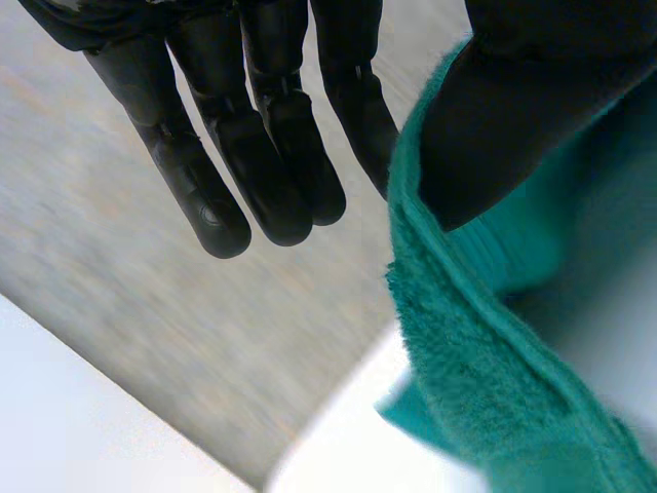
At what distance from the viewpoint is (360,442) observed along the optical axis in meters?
0.406

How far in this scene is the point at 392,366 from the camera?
1.551 ft

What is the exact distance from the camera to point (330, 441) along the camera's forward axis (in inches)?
18.73

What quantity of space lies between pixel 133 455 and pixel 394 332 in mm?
349

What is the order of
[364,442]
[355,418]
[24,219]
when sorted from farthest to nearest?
[24,219], [355,418], [364,442]

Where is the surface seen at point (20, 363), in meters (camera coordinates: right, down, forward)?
(-0.362, 0.132, 0.467)

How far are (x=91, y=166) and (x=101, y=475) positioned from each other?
1.228 ft

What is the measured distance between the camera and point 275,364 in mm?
564

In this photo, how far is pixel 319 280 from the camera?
1.855 feet

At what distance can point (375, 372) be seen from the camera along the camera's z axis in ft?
1.667

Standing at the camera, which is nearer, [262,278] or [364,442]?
[364,442]

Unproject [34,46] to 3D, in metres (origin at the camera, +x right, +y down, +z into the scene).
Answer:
(-0.390, -0.269, 0.528)

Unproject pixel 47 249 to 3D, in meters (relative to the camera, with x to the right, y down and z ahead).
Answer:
(-0.376, -0.001, 0.534)

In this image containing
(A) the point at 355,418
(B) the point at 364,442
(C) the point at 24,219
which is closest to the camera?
(B) the point at 364,442

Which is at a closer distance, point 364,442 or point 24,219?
point 364,442

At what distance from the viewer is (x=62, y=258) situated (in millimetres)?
535

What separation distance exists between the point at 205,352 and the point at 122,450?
0.486 ft

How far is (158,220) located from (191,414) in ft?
0.891

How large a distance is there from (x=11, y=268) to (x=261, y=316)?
33.6cm

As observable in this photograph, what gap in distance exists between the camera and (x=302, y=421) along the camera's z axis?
22.41 inches

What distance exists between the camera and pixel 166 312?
1.800ft

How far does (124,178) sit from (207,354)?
0.265 m

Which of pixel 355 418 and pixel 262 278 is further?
pixel 262 278
